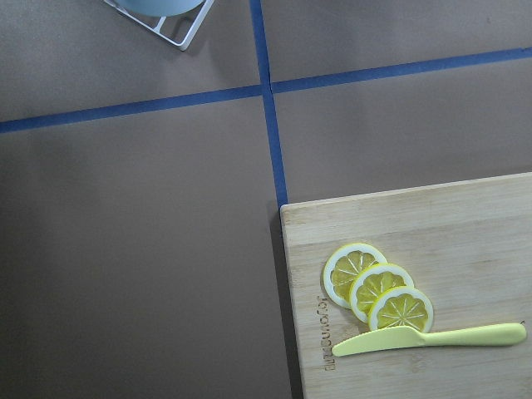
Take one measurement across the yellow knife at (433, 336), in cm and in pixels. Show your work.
Real size: about 16.8 cm
Endpoints: (340, 343), (525, 330)
Apparent size = sqrt((525 - 340)^2 + (343 - 330)^2) = 185 px
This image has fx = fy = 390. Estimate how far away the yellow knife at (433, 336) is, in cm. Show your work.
Distance = focal length * real size / apparent size = 390 * 16.8 / 185 = 35.4 cm
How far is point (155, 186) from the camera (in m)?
0.359
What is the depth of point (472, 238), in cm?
34.6
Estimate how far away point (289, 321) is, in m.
0.365
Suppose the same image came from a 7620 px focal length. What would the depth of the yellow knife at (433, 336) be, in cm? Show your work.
Distance = focal length * real size / apparent size = 7620 * 16.8 / 185 = 692.0 cm
